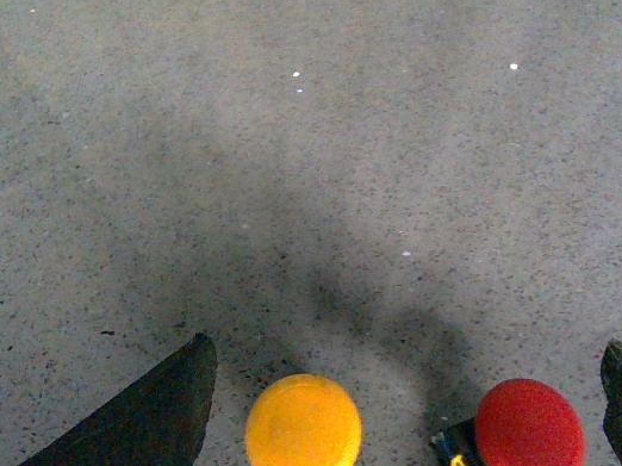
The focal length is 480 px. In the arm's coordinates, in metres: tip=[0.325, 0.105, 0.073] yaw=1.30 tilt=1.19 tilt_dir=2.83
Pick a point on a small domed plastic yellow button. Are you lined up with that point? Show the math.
Small domed plastic yellow button: at (304, 435)
Going straight down, the gripper lands at: (363, 439)
Offset right in the image ~ -0.019 m
Offset up in the image ~ 0.000 m
Image right, in the arm's axes = (cos(yaw), sin(yaw)) = (cos(1.30), sin(1.30)) = (0.267, 0.964)
Image up, in the arm's axes = (-sin(yaw), cos(yaw)) = (-0.964, 0.267)
Move = offset right * image right + offset up * image up = -0.019 * (0.267, 0.964) + 0.000 * (-0.964, 0.267) = (-0.005, -0.018) m
New position = tip + move = (0.325, 0.105) + (-0.005, -0.018) = (0.320, 0.087) m
Distance to move = sqrt((-0.005)**2 + (-0.018)**2) = 0.019 m
Lined up (within 0.02 m)? 0.019 < 0.02, so yes
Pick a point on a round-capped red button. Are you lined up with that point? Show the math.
Round-capped red button: at (529, 435)
Going straight down, the gripper lands at: (363, 439)
Offset right in the image ~ 0.056 m
Offset up in the image ~ 0.004 m
Image right, in the arm's axes = (cos(yaw), sin(yaw)) = (cos(1.30), sin(1.30)) = (0.267, 0.964)
Image up, in the arm's axes = (-sin(yaw), cos(yaw)) = (-0.964, 0.267)
Move = offset right * image right + offset up * image up = 0.056 * (0.267, 0.964) + 0.004 * (-0.964, 0.267) = (0.011, 0.055) m
New position = tip + move = (0.325, 0.105) + (0.011, 0.055) = (0.336, 0.160) m
Distance to move = sqrt(0.011**2 + 0.055**2) = 0.056 m
Lined up (within 0.02 m)? 0.056 >= 0.02, so no
